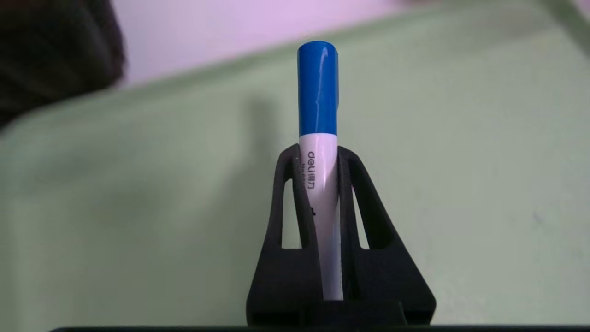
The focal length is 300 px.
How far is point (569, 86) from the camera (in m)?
0.20
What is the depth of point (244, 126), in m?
0.18
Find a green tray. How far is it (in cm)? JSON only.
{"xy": [461, 184], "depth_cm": 17.2}
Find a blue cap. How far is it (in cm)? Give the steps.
Pixel: (318, 92)
Edge pixels: (317, 40), (319, 132)
Size in pixels = sqrt((319 - 317)^2 + (132 - 40)^2) = 92 px
Real size ≈ 3.7 cm
Depth = focal length * real size / size in pixels = 300 * 3.7 / 92 = 12.1 cm
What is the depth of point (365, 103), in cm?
18.8
